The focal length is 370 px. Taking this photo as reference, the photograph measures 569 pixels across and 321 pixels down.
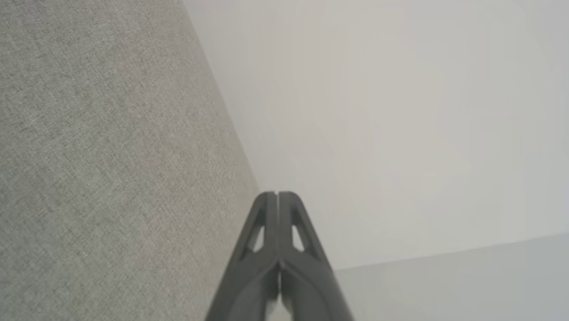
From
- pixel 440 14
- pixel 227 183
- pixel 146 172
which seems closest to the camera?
pixel 146 172

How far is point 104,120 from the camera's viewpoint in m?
0.221

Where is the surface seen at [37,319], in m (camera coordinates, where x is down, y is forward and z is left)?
(0.069, 0.160, 0.107)

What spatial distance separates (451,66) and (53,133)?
51.1 cm

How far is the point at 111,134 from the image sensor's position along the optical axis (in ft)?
0.737

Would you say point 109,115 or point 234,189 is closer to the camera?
point 109,115

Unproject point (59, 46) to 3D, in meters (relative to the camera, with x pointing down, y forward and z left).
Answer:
(-0.064, 0.203, 0.127)

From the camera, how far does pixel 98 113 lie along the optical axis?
0.218m

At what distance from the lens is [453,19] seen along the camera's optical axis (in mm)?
492

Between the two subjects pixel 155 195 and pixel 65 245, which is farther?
pixel 155 195

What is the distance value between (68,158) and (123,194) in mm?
41

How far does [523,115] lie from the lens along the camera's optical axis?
54.6 cm

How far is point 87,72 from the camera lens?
21.9cm

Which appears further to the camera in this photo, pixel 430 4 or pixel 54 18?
pixel 430 4

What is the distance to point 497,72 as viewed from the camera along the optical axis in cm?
51.9

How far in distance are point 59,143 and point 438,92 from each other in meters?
0.514

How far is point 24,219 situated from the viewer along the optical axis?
163mm

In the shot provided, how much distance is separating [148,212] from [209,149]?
11.4cm

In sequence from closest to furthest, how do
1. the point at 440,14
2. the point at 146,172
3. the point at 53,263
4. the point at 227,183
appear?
1. the point at 53,263
2. the point at 146,172
3. the point at 227,183
4. the point at 440,14

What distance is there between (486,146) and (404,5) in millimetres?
261

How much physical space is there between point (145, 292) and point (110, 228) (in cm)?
4.5

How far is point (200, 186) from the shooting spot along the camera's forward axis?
309mm

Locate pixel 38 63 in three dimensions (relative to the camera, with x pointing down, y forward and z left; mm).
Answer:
(-51, 187, 128)
